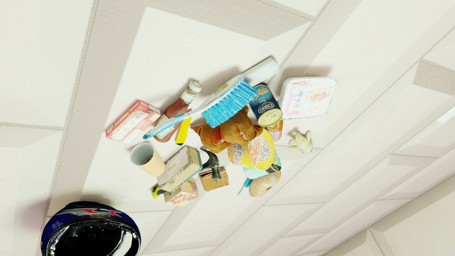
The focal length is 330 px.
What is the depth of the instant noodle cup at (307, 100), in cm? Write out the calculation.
Opposite edges: (279, 98), (331, 98)
Physical size ≈ 15.8 cm
Size in pixels = 331 - 279 = 52 px
Distance from the camera = focal length · physical size / size in pixels = 330 · 15.8 / 52 = 100.3 cm
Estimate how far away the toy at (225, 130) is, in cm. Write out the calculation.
Opposite edges: (204, 146), (258, 125)
Physical size ≈ 17.5 cm
Size in pixels = √((258 - 204)² + (146 - 125)²) = 58 px
Distance from the camera = focal length · physical size / size in pixels = 330 · 17.5 / 58 = 99.6 cm
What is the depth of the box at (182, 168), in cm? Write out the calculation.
Opposite edges: (158, 187), (199, 152)
Physical size ≈ 18.1 cm
Size in pixels = √((199 - 158)² + (187 - 152)²) = 54 px
Distance from the camera = focal length · physical size / size in pixels = 330 · 18.1 / 54 = 110.6 cm
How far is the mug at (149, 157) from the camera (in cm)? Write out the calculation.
Opposite edges: (136, 144), (158, 176)
Physical size ≈ 12.2 cm
Size in pixels = √((158 - 136)² + (176 - 144)²) = 39 px
Distance from the camera = focal length · physical size / size in pixels = 330 · 12.2 / 39 = 103.2 cm
